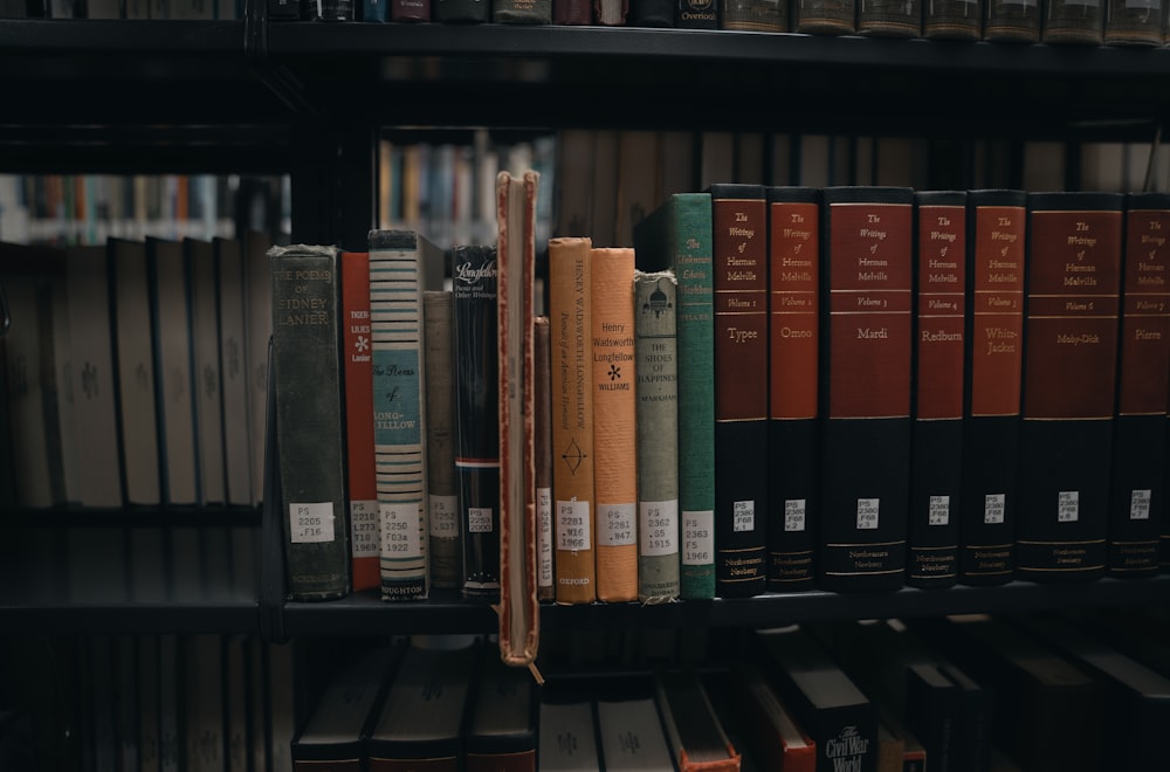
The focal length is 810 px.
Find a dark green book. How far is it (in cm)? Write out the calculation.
Location: (697, 355)
Edge pixels: (680, 193), (704, 597)
Size in pixels = sqrt((704 - 680)^2 + (597 - 193)^2) = 405 px
Physical size ≈ 23.3 cm
Depth = focal length * physical size / size in pixels = 810 * 23.3 / 405 = 46.6 cm
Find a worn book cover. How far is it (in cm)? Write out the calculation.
Location: (310, 420)
Edge pixels: (303, 245), (317, 599)
Size in pixels = sqrt((317 - 303)^2 + (599 - 245)^2) = 354 px
Physical size ≈ 20.3 cm
Depth = focal length * physical size / size in pixels = 810 * 20.3 / 354 = 46.4 cm
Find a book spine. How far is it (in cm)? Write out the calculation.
Location: (740, 385)
Edge pixels: (740, 185), (740, 592)
Size in pixels = 592 - 185 = 407 px
Physical size ≈ 23.6 cm
Depth = focal length * physical size / size in pixels = 810 * 23.6 / 407 = 47.0 cm
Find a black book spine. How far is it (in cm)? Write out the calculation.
Location: (866, 384)
Edge pixels: (862, 587), (869, 187)
Size in pixels = sqrt((869 - 862)^2 + (587 - 187)^2) = 400 px
Physical size ≈ 23.6 cm
Depth = focal length * physical size / size in pixels = 810 * 23.6 / 400 = 47.8 cm
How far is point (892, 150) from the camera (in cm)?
64.0
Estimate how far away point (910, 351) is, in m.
0.481
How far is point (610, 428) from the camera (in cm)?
45.9
